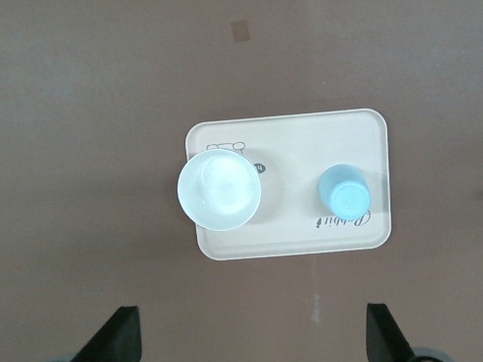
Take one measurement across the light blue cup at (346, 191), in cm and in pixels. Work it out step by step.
Physical size ≈ 6.6 cm
Edge pixels: (322, 200), (366, 185)
Size in pixels = √((366 - 322)² + (200 - 185)²) = 46 px
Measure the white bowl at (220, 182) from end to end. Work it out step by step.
Physical size ≈ 11.9 cm
Edge pixels: (177, 189), (260, 189)
Size in pixels = 260 - 177 = 83 px
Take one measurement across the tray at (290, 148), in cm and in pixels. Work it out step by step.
Physical size ≈ 22.0 cm
Edge pixels: (284, 115), (296, 254)
Size in pixels = √((296 - 284)² + (254 - 115)²) = 140 px
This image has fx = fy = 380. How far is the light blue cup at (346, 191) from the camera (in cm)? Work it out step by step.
Distance from the camera = focal length × physical size / size in pixels = 380 × 6.6 / 46 = 54.5 cm
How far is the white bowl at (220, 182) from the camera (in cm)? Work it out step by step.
Distance from the camera = focal length × physical size / size in pixels = 380 × 11.9 / 83 = 54.5 cm
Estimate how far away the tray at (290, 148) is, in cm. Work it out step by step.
Distance from the camera = focal length × physical size / size in pixels = 380 × 22.0 / 140 = 59.7 cm
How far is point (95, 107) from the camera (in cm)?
58.0
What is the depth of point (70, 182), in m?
0.599
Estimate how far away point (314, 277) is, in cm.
61.9
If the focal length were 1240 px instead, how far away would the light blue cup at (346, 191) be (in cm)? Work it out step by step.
Distance from the camera = focal length × physical size / size in pixels = 1240 × 6.6 / 46 = 177.9 cm
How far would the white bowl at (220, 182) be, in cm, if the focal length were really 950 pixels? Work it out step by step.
Distance from the camera = focal length × physical size / size in pixels = 950 × 11.9 / 83 = 136.2 cm
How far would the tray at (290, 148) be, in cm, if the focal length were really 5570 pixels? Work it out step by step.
Distance from the camera = focal length × physical size / size in pixels = 5570 × 22.0 / 140 = 875.3 cm
